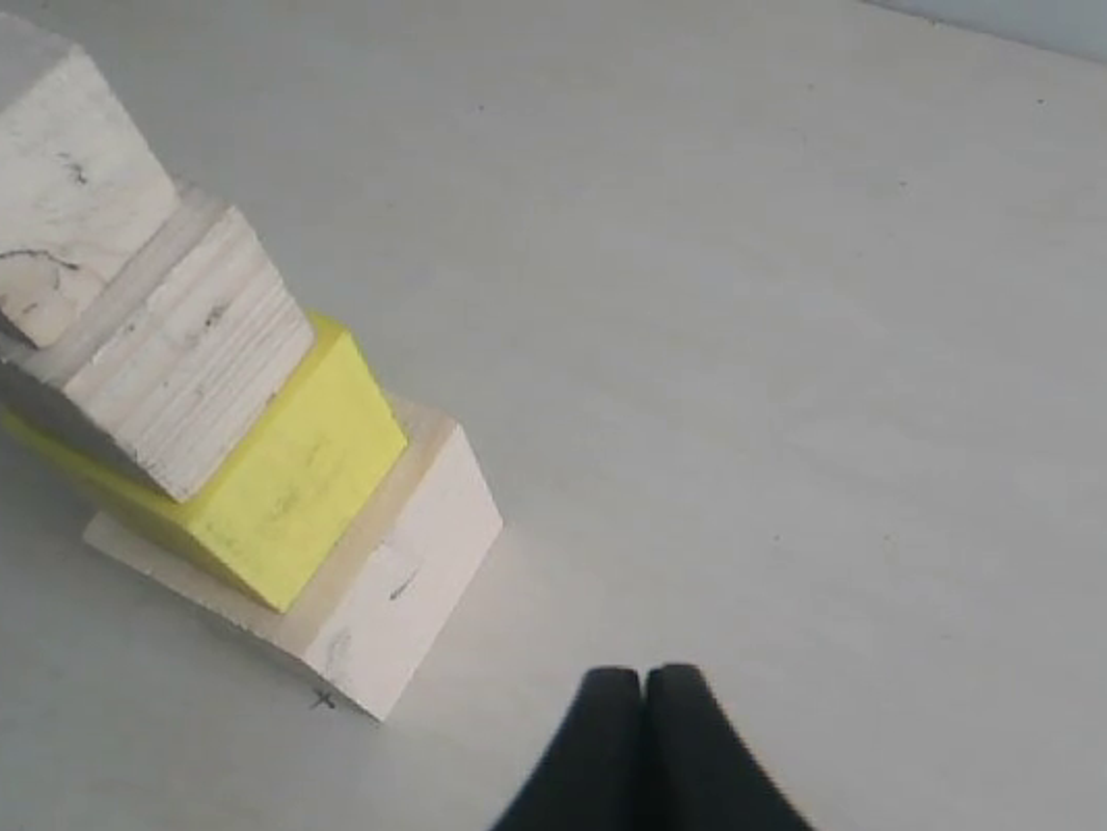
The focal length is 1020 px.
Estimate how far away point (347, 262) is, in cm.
43.3
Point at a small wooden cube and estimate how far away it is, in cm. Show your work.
Pixel: (73, 192)
Opposite edges: (72, 44), (72, 325)
Size in the image = 325 - 44 = 281 px
Physical size ~ 4.9 cm
Depth = focal length * physical size / size in the image = 1020 * 4.9 / 281 = 17.8 cm
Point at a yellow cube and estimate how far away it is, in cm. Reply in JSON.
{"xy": [266, 520], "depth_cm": 25.1}
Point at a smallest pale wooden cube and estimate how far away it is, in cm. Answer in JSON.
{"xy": [368, 618], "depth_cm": 30.0}
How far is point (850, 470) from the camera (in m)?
0.371
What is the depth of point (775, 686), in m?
0.339
